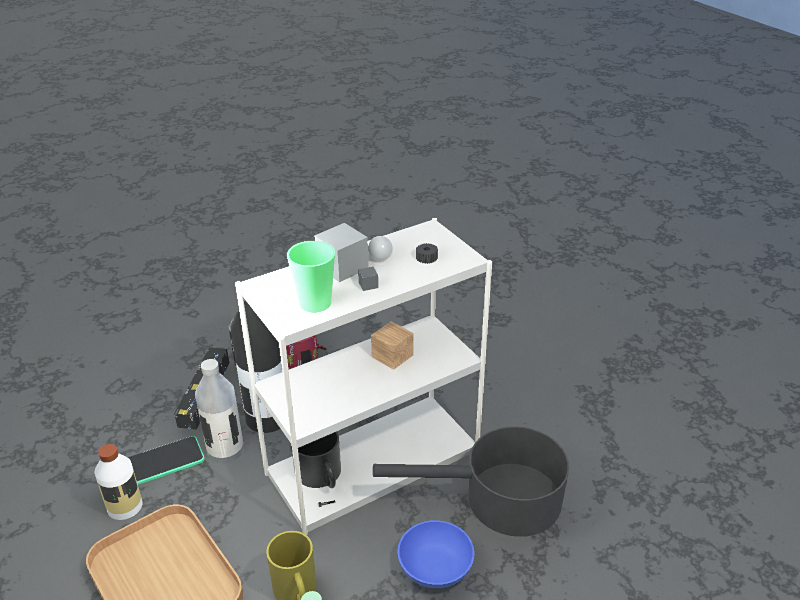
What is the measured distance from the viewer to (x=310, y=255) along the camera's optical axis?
120.0 centimetres

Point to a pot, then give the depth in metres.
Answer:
[507,474], 1.500 metres

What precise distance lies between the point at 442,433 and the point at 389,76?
6.279ft

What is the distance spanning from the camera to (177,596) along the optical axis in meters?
1.302

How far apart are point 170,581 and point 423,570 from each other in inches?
16.11

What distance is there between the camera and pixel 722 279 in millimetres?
2008

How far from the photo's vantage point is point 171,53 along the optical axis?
11.004 feet

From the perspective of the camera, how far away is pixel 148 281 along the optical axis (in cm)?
202.3

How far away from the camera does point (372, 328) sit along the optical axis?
1.862 m

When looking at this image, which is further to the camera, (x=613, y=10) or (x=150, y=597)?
(x=613, y=10)

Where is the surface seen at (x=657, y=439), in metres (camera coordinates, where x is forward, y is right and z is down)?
(1.574, 0.494, 0.268)

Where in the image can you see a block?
(392, 345)

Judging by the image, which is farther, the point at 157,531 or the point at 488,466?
the point at 488,466

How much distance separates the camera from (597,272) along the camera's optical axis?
6.683 feet

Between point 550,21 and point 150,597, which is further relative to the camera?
point 550,21

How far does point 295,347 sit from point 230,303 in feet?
1.159

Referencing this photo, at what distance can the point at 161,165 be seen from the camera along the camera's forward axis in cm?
253.4

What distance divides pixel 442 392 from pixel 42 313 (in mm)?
966

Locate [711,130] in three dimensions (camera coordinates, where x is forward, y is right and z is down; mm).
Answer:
(2706, 1028, -559)
